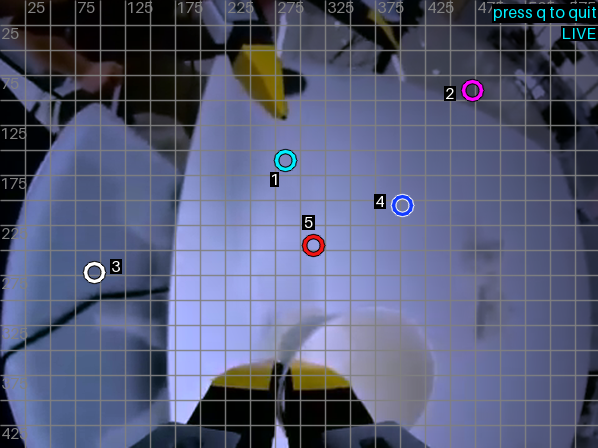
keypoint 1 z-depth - 36.5 cm
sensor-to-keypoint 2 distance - 199.9 cm
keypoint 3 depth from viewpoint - 20.8 cm
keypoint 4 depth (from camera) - 37.6 cm
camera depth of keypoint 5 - 32.8 cm
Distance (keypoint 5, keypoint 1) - 12.7 cm
